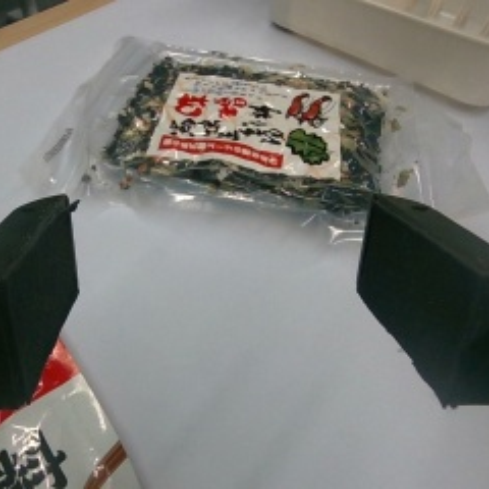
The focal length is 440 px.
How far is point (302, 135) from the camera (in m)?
0.283
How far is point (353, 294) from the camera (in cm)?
23.0
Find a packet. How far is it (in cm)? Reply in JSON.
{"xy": [192, 127], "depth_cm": 28.9}
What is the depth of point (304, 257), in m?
0.243
